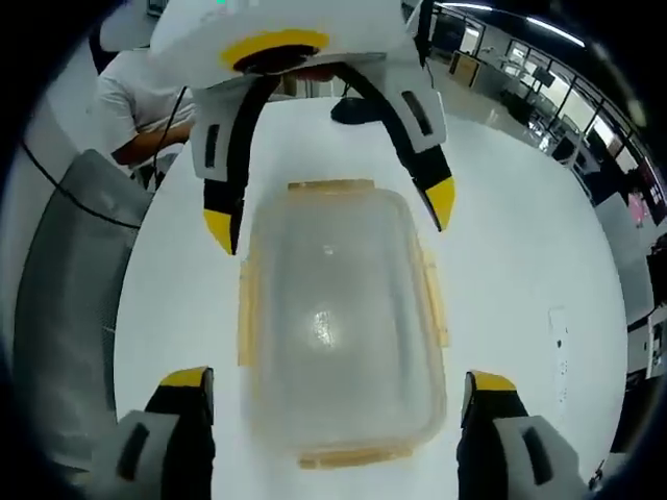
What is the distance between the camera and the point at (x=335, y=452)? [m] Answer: 0.129 m
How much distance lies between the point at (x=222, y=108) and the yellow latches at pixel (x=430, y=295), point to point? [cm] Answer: 21.9 cm
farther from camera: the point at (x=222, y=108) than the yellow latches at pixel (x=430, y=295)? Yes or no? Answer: No
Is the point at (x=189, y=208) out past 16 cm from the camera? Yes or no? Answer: Yes
